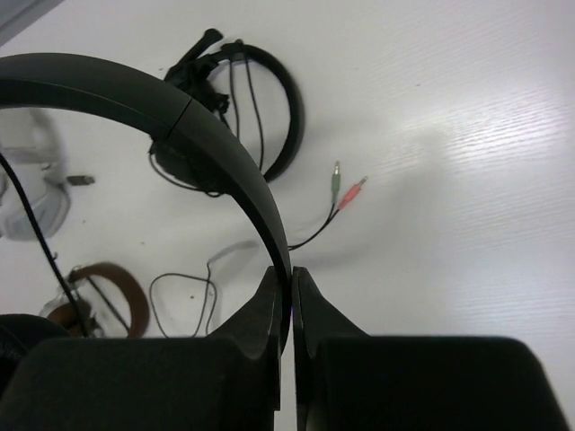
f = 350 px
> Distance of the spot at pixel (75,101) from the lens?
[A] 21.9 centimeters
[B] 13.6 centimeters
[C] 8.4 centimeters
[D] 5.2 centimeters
[C] 8.4 centimeters
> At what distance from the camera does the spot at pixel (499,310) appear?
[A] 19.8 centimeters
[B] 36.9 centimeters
[B] 36.9 centimeters
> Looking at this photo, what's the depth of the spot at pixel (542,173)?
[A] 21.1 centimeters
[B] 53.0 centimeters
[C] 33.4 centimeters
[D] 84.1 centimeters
[C] 33.4 centimeters
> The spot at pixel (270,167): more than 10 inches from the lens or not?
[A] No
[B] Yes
[B] Yes
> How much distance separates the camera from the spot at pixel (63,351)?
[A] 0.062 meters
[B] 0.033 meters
[B] 0.033 meters
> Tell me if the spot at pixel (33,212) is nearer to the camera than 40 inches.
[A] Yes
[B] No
[A] Yes
